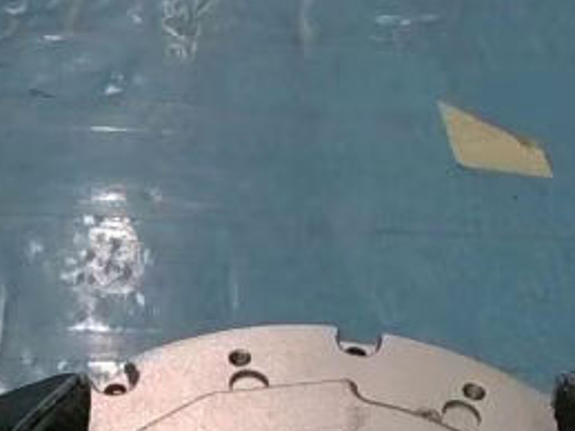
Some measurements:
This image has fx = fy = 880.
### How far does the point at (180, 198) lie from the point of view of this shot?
About 0.199 m.

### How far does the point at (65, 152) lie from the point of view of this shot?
About 0.207 m.

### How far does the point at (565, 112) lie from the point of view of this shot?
About 0.249 m.

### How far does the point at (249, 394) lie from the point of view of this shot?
About 0.098 m.

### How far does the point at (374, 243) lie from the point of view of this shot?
About 0.196 m.

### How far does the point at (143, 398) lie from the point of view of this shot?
About 0.104 m.

